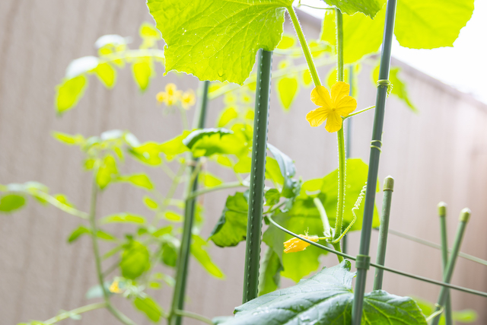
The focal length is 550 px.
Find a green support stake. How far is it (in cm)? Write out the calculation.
Pixel: (256, 174)
Edges: (247, 300), (265, 51)
Apparent size = √((265 − 247)² + (300 − 51)²) = 250 px
Actual size ≈ 25.8 cm
Depth = focal length × actual size / apparent size = 550 × 25.8 / 250 = 56.8 cm
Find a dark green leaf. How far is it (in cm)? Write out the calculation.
Pixel: (231, 222)
Edges: (222, 246), (242, 193)
Apparent size = √((242 − 222)² + (246 − 193)²) = 57 px
Actual size ≈ 7.1 cm
Depth = focal length × actual size / apparent size = 550 × 7.1 / 57 = 68.5 cm
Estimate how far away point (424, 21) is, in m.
0.604
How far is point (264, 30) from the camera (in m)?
0.549
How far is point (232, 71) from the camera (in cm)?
55.9
